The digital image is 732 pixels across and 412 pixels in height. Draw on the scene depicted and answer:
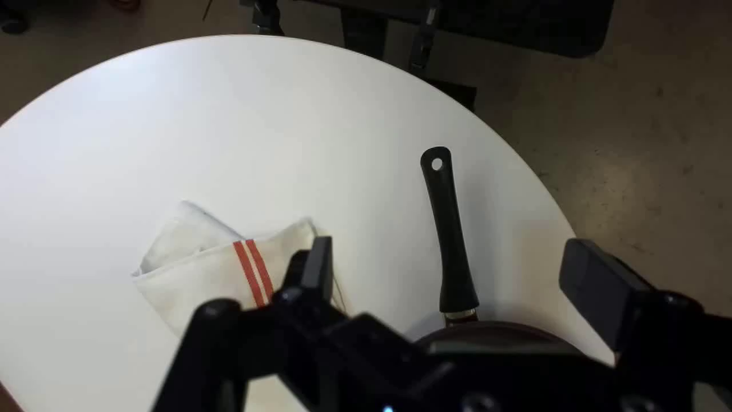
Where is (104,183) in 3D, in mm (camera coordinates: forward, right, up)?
(513, -320, 29)

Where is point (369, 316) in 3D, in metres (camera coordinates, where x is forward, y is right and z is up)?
(0.101, 0.001, -0.026)

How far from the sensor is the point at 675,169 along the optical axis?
1248 millimetres

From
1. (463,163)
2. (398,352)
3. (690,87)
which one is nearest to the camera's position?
(398,352)

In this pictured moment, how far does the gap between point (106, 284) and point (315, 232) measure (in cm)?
26.9

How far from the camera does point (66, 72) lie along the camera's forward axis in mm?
1271

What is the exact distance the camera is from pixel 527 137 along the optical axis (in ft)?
4.13

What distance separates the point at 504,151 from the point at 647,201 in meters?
1.02

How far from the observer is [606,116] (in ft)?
4.11

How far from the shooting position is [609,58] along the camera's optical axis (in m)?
1.25

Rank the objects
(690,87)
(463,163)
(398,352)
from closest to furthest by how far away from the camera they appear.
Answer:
(398,352) < (463,163) < (690,87)

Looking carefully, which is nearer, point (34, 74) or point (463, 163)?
point (463, 163)

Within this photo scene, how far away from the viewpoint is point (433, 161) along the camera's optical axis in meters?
0.47

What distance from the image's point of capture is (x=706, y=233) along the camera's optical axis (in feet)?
4.11

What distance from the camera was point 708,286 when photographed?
1.26 meters

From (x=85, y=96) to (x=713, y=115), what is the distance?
5.107ft

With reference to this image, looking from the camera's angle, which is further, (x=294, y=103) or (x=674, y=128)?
(x=674, y=128)

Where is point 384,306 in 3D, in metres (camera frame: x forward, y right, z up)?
(0.509, 0.021, -0.120)

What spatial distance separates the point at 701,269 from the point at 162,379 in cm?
145.4

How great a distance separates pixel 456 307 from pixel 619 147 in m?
1.07

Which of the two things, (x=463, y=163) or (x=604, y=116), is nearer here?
(x=463, y=163)

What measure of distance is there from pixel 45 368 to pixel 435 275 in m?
0.50

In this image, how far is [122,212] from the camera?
514 millimetres
